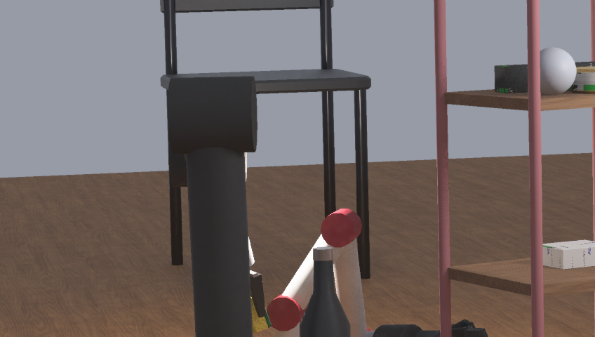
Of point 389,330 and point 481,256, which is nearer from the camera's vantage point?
point 389,330

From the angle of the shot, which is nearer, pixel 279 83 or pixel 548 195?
pixel 279 83

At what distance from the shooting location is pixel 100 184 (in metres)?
7.306

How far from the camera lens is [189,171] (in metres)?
3.093

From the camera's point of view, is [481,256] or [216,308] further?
[481,256]

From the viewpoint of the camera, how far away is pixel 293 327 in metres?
3.660

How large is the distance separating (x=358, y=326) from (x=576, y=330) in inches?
25.55

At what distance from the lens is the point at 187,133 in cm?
304.1

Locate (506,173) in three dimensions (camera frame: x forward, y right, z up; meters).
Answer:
(7.340, 0.696, -0.015)

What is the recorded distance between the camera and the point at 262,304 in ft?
11.672

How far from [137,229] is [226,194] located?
2.977 metres

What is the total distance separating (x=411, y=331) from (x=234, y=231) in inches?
28.12

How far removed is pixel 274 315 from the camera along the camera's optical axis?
144.28 inches

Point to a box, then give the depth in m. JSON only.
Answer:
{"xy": [569, 254], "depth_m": 3.181}

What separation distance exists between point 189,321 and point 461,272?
1.369m

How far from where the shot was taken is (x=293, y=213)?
20.749ft

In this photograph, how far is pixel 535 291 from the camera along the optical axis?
3.024 m

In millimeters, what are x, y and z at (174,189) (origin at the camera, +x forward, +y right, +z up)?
(5296, -296, -51)
